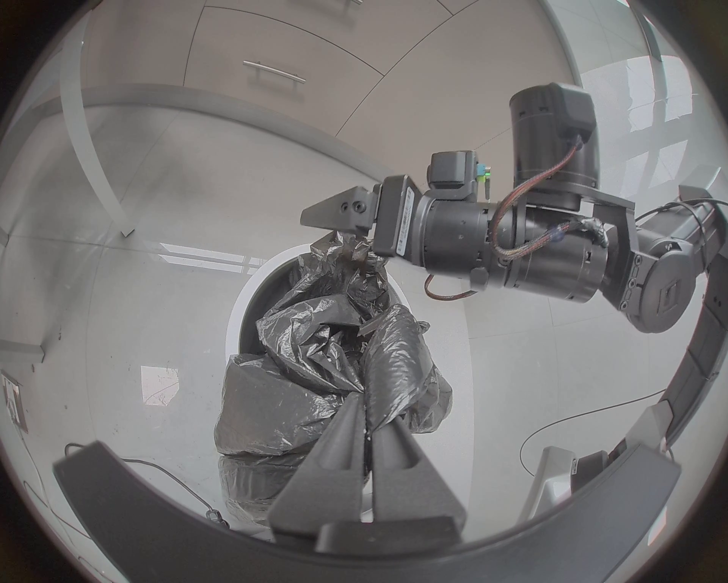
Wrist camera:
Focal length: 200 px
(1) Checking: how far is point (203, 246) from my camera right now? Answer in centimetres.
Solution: 32.7 centimeters
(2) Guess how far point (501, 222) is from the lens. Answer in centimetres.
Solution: 9.6 centimeters
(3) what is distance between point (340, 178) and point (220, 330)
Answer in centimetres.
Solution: 57.8 centimeters
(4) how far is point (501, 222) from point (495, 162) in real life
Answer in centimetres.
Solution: 73.2 centimeters
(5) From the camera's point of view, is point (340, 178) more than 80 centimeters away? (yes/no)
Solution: No
